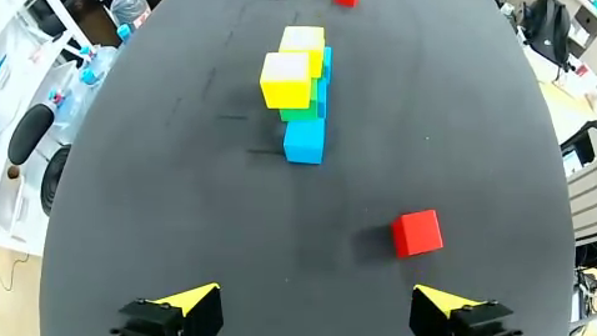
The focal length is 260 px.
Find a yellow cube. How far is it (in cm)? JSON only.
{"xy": [285, 80], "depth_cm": 15.7}
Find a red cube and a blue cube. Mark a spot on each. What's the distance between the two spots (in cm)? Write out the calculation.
Red cube: pixel (416, 231), depth ≈ 18.6 cm
Blue cube: pixel (305, 138), depth ≈ 20.8 cm
Gap across the image ≈ 11.1 cm
Depth gap = 20.8 - 18.6 = 2.2 cm
Total distance = sqrt(gap across the image^2 + depth gap^2) = sqrt(11.1^2 + 2.2^2) = 11.3 cm
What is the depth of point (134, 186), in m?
0.23
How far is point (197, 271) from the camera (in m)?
0.21
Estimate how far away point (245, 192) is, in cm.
22.8
